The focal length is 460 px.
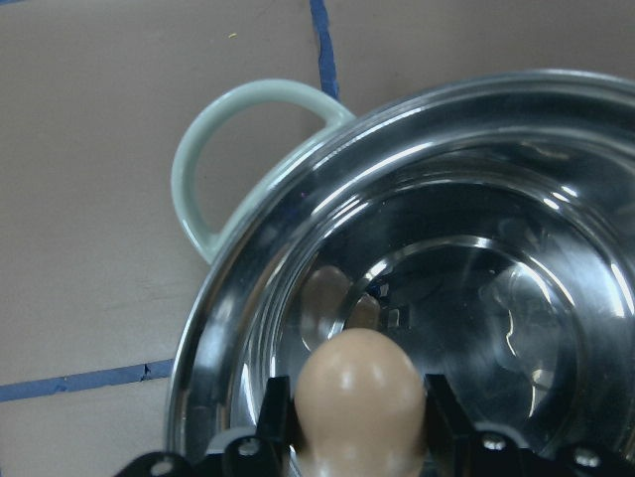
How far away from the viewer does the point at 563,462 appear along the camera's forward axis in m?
0.103

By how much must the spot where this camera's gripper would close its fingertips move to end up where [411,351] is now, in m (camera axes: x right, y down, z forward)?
(0.033, -0.001, 0.070)

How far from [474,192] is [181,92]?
0.181 m

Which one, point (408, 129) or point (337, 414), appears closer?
point (337, 414)

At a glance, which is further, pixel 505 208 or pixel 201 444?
pixel 505 208

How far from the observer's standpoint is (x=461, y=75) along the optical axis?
0.272 m

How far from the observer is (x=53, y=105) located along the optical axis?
0.278 meters

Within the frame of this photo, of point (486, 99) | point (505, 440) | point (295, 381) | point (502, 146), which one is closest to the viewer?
point (505, 440)

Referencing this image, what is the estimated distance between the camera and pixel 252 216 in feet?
0.493

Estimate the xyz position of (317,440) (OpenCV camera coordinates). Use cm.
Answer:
(-0.1, 6.0, 13.5)

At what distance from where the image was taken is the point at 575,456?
10.5 centimetres

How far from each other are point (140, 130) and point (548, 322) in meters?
0.252

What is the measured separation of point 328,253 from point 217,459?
0.383ft

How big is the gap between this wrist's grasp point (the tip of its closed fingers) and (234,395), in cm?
4.4

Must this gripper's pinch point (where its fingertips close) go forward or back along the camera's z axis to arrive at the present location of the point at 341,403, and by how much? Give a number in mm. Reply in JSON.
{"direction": "back", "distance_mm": 26}

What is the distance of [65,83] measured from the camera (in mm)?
277

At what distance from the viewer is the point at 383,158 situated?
0.161 meters

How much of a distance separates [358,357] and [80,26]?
26.4cm

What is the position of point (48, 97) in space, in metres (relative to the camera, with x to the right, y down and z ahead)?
(-0.166, -0.085, 0.278)

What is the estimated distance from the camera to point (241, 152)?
0.905 ft

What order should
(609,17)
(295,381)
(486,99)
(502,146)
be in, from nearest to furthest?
1. (486,99)
2. (502,146)
3. (295,381)
4. (609,17)

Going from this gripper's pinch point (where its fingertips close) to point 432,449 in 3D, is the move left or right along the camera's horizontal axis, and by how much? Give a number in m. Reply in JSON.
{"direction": "right", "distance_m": 0.021}

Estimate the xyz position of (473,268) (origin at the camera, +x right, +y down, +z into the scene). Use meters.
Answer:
(0.076, 0.016, 0.229)

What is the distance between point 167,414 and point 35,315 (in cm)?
18.4

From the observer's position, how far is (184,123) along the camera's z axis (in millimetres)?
276

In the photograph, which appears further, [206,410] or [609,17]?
[609,17]

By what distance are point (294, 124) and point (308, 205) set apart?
128mm
